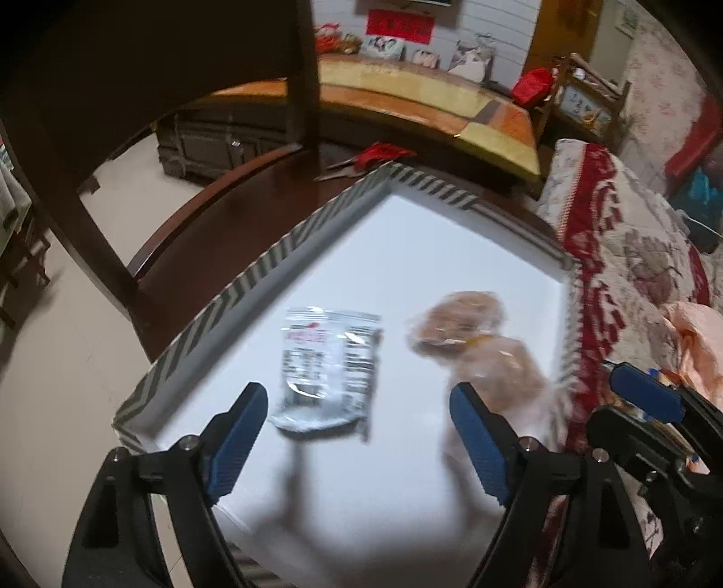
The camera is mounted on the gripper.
1. From pixel (214, 233), how far is pixel (466, 402) in centimeters? No need to be exact. Digits only.
26
2. Tell me the distance between pixel (122, 258) and pixel (289, 443). I need it in centimeters. No need to be exact. Digits only.
107
3. Can you tell how far pixel (466, 402) is from the camera in centimeters? No need to be exact. Digits only.
10
4. Judging from the image, how far is pixel (500, 379) from pixel (346, 385) in centimeters? No need to be exact. Digits only.
8
5. How far is pixel (122, 258) beyond pixel (500, 379) as seen from the camera in centimeters? No need to be exact. Digits only.
62
